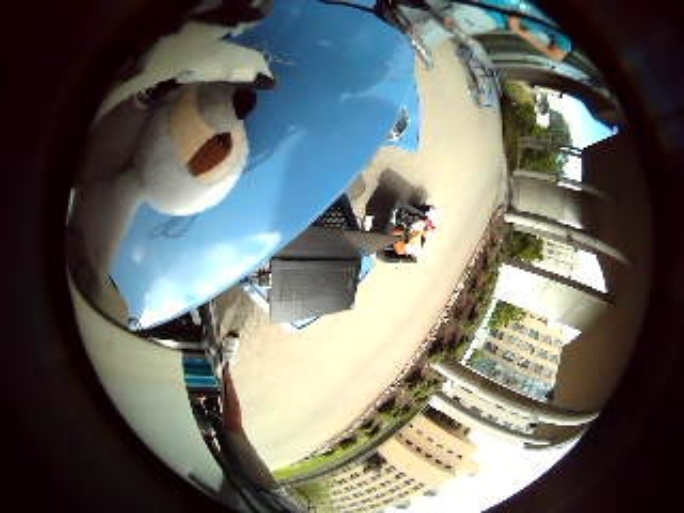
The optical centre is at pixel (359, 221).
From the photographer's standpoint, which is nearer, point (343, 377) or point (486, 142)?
point (343, 377)

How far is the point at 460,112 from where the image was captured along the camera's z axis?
1852 millimetres

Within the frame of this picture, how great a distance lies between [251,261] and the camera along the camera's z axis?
0.521 feet

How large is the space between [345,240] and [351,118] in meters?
0.282

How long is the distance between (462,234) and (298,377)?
3496 mm

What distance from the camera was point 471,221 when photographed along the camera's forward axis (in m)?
3.127

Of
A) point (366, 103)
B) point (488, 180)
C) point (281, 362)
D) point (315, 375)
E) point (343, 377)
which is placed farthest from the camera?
point (488, 180)

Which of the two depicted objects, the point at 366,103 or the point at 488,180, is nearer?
the point at 366,103

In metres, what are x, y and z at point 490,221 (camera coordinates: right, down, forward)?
(4.863, -0.567, 4.751)

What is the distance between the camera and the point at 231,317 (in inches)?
29.52

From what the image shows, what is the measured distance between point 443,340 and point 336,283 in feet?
16.435

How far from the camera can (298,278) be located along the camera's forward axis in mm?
495

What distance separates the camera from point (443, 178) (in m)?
1.817

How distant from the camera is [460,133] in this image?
6.342 ft

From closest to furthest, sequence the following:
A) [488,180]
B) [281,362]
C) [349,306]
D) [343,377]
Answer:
1. [349,306]
2. [281,362]
3. [343,377]
4. [488,180]

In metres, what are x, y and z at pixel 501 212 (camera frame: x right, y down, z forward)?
(5.869, -0.981, 5.063)

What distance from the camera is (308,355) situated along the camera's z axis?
47.59 inches

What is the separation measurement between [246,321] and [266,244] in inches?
40.43

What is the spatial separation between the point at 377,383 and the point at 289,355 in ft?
8.671

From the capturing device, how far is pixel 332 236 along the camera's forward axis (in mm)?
362

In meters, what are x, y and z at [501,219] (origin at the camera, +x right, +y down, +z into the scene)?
(5.878, -0.722, 5.091)

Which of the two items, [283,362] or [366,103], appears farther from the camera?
[283,362]

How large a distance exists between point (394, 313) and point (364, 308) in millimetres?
635
